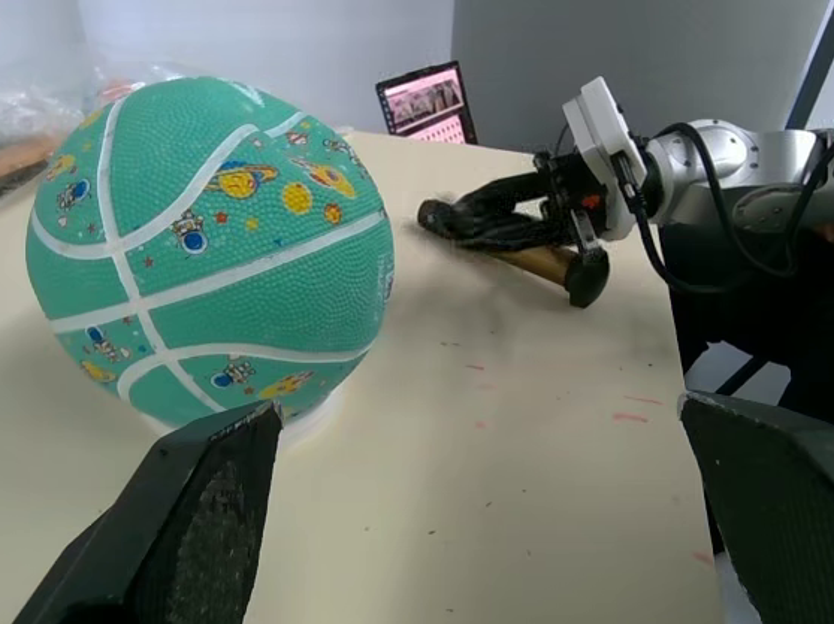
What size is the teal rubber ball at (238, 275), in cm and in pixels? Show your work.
Real span: about 15.6 cm
Endpoints: (65, 141), (357, 367)
Span in pixels = sqrt((357 - 65)^2 + (367 - 141)^2) = 369 px
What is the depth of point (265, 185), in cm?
22.8
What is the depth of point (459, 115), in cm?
121.9
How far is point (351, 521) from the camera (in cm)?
27.4
